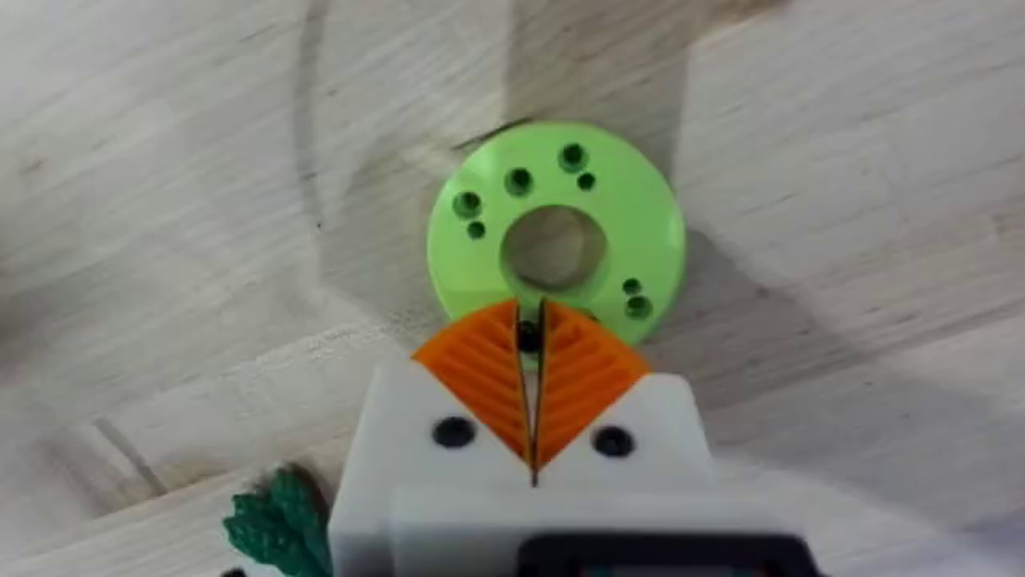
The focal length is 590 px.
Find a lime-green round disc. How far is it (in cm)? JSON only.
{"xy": [550, 162], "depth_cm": 20.1}
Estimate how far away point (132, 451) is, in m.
0.267
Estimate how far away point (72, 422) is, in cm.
26.3
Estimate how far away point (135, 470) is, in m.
0.271
